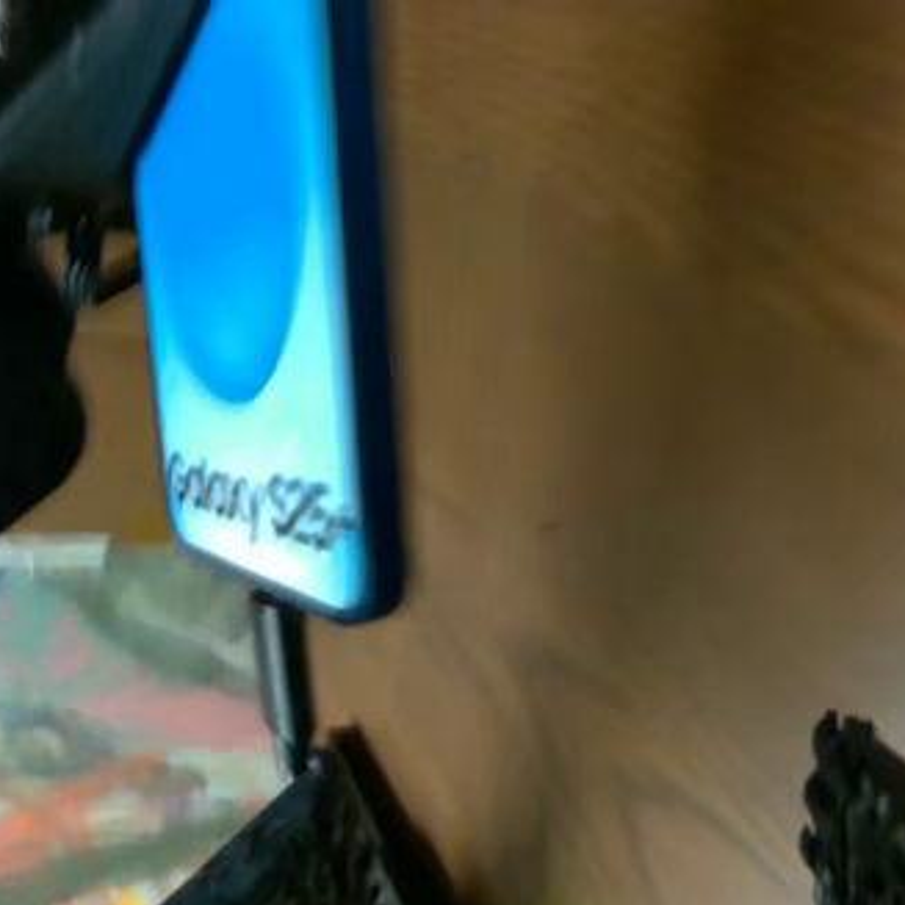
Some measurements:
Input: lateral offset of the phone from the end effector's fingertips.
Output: Left 1.4 in
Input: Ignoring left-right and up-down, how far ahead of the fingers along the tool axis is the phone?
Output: Roughly 1.7 in
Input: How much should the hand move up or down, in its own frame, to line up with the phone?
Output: Up 2.5 in
